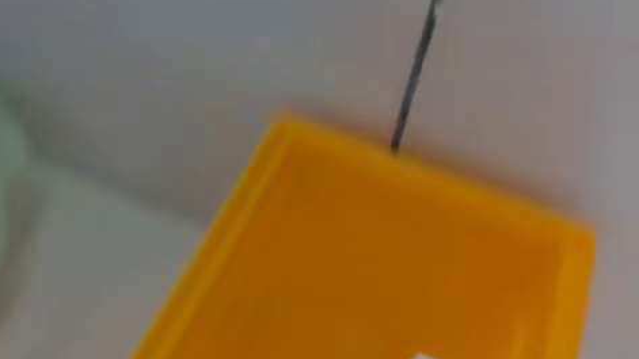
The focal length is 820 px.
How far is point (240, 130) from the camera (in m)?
0.416
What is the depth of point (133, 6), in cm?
39.6
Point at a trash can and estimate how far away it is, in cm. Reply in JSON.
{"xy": [341, 291], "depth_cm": 42.4}
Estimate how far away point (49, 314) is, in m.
0.425
